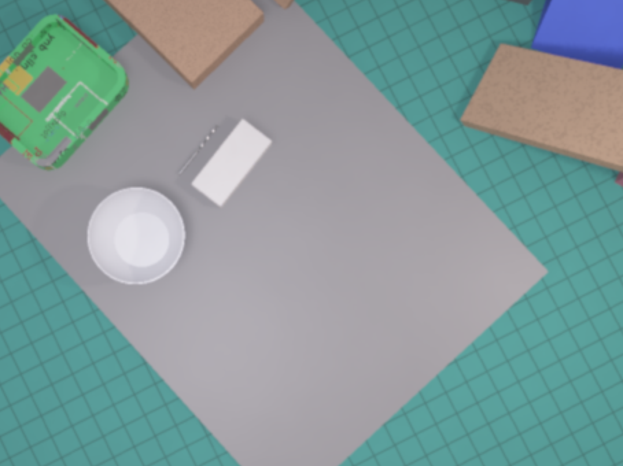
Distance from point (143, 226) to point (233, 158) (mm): 111
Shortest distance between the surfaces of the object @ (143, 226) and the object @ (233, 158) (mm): 32
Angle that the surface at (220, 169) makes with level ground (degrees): 0
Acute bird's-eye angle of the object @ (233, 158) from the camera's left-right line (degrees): 52
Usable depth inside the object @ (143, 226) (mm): 35
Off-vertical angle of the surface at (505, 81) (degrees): 56
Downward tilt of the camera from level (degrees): 83
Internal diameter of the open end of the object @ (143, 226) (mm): 89
